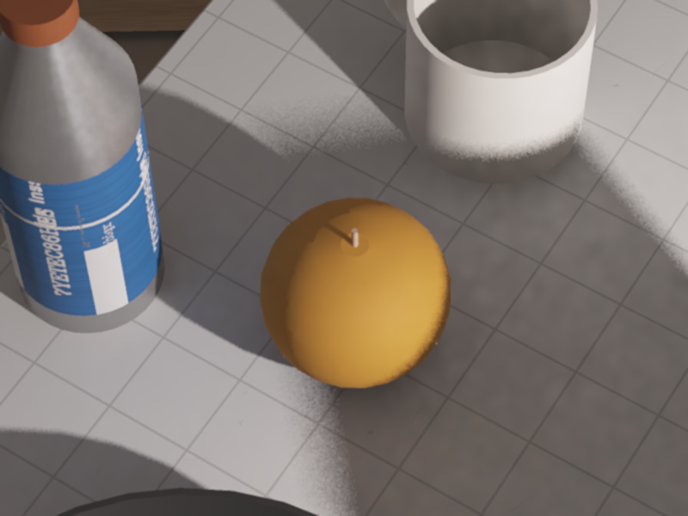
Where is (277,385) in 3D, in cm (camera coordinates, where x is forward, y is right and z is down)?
(93.2, -2.9, 5.5)

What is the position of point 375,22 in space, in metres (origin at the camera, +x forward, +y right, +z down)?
(1.040, 0.015, -0.113)

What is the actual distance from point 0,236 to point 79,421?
1.094 metres

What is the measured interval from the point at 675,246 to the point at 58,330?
27.8cm

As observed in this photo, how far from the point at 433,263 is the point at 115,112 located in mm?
149

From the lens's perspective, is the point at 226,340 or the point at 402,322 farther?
the point at 226,340

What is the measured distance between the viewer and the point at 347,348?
2.886 feet

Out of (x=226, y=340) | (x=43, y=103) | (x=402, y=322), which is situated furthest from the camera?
(x=226, y=340)

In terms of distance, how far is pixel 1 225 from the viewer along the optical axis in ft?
6.565

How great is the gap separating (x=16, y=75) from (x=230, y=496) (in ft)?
0.608

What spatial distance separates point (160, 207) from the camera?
3.225ft

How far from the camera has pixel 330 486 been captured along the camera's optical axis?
0.906 m

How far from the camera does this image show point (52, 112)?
82.5 centimetres

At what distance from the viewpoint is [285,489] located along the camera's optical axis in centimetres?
90.5

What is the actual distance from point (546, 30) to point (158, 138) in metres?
0.188

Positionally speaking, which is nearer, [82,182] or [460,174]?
[82,182]

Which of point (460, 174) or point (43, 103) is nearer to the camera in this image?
point (43, 103)

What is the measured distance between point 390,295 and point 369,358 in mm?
28

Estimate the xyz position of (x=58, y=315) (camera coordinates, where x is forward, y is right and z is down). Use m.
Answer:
(0.938, -0.124, 0.025)

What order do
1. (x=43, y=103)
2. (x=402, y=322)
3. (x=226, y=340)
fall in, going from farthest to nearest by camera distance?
(x=226, y=340) → (x=402, y=322) → (x=43, y=103)

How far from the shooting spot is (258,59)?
3.375 ft

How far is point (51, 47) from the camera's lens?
81.1 cm

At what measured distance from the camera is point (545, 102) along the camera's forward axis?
94.4 centimetres
